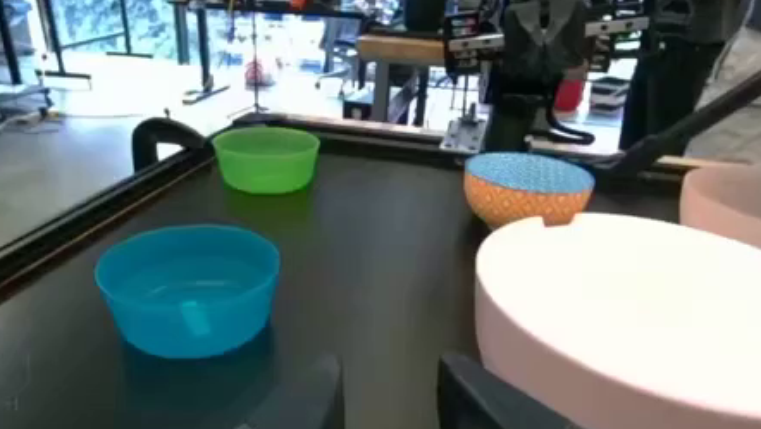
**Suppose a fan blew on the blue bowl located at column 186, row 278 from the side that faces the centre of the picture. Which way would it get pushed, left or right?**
left

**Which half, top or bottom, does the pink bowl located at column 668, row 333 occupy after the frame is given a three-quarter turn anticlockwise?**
bottom

